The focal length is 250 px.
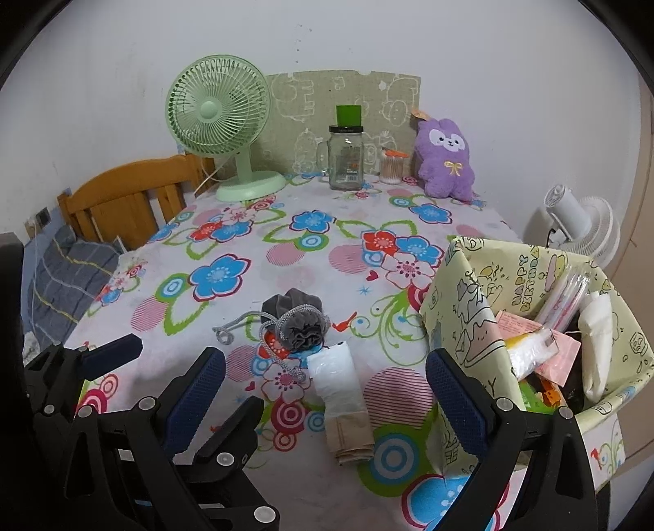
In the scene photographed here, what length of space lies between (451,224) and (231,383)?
409mm

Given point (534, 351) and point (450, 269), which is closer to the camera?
point (534, 351)

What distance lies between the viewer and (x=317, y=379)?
17.7 centimetres

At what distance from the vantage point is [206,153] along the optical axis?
415mm

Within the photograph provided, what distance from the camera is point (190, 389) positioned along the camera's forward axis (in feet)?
0.254

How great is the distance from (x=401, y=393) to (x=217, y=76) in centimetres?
52.3

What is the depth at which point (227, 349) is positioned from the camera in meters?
0.218

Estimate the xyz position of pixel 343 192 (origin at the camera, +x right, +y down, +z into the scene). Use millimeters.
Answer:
(38, -185, 510)

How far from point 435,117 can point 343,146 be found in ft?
0.936

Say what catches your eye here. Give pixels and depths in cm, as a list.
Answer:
- floral tablecloth (229,228): 40.6 cm
- wrapped beige roll (343,402): 16.3 cm
- yellow basket (462,310): 13.8 cm
- grey drawstring pouch (296,323): 19.8 cm

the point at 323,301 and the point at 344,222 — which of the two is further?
the point at 344,222

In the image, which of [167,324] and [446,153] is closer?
[167,324]

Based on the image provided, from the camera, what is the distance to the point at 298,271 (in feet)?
1.001

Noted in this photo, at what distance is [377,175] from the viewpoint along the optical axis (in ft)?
1.986

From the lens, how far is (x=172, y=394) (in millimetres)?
71

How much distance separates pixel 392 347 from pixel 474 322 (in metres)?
0.104

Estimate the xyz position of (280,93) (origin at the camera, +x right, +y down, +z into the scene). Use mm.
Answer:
(-111, -466, 498)

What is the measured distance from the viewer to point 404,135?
21.30 inches
